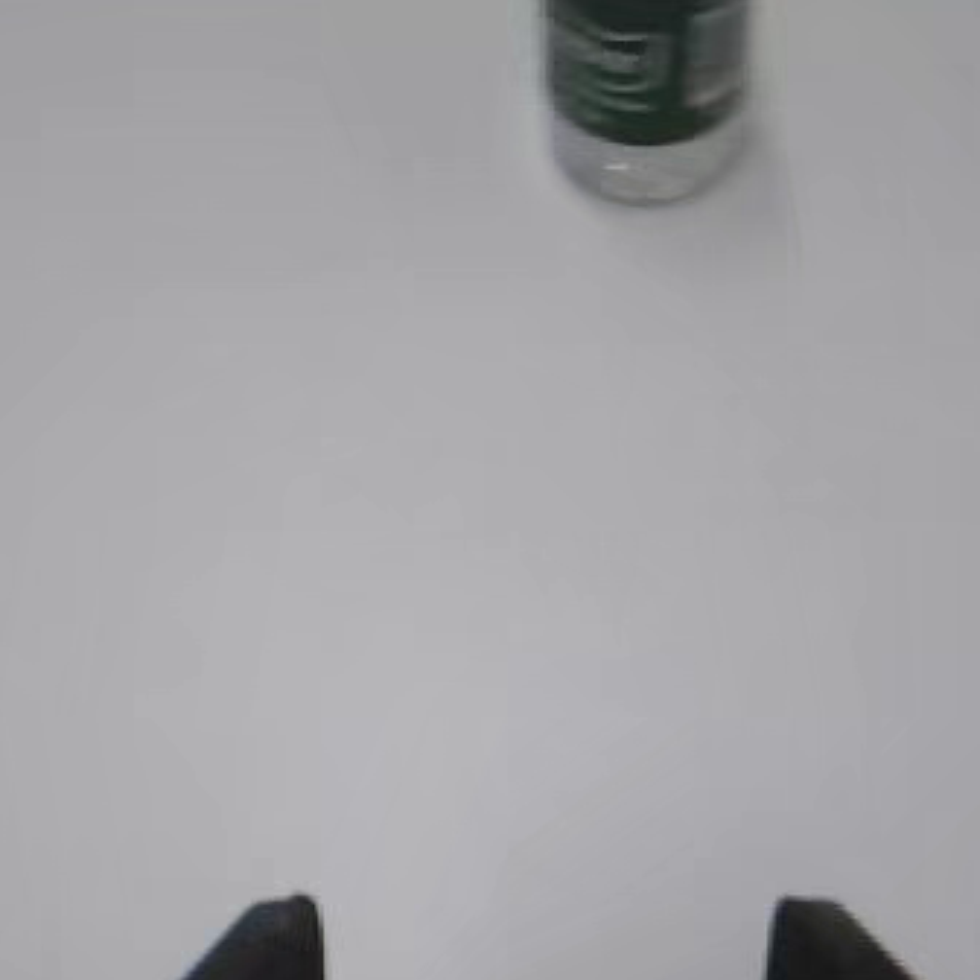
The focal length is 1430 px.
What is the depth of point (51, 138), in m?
0.434
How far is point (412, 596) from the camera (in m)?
0.361
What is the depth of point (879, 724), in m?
0.343
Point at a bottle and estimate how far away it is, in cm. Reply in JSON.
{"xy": [646, 45], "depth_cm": 36.5}
